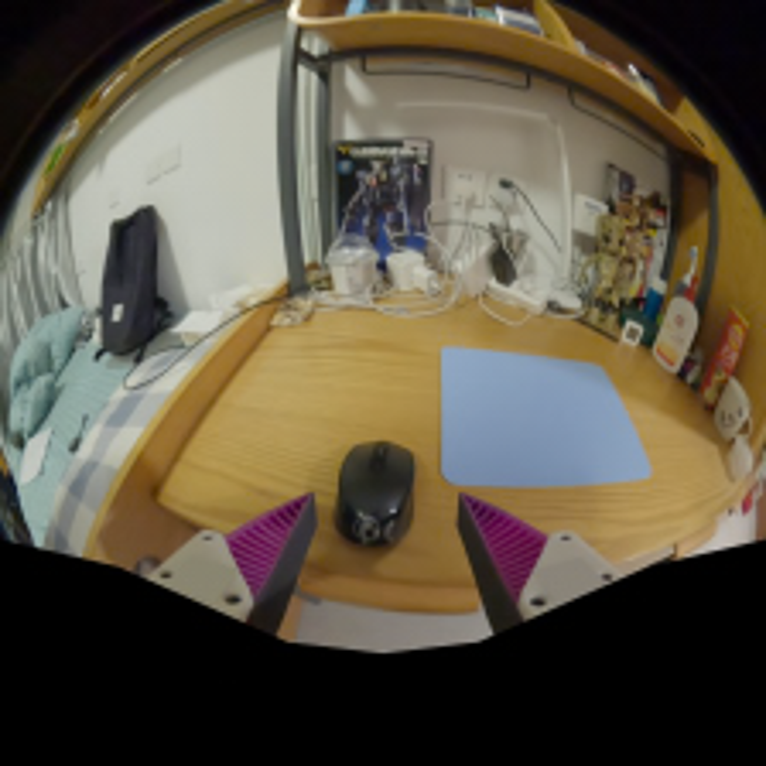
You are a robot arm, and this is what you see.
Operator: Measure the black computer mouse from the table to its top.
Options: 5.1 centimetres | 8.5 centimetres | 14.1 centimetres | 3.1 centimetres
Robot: 3.1 centimetres
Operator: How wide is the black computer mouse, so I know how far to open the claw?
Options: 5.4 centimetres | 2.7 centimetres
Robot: 5.4 centimetres
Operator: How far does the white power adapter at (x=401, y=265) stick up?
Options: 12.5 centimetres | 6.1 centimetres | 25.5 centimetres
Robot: 6.1 centimetres
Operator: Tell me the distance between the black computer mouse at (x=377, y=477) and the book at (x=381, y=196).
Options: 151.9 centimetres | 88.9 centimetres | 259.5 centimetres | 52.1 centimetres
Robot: 52.1 centimetres
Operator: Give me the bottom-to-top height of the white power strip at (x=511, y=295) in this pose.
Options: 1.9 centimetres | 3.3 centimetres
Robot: 3.3 centimetres
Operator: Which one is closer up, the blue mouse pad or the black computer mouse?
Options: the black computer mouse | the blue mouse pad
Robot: the black computer mouse
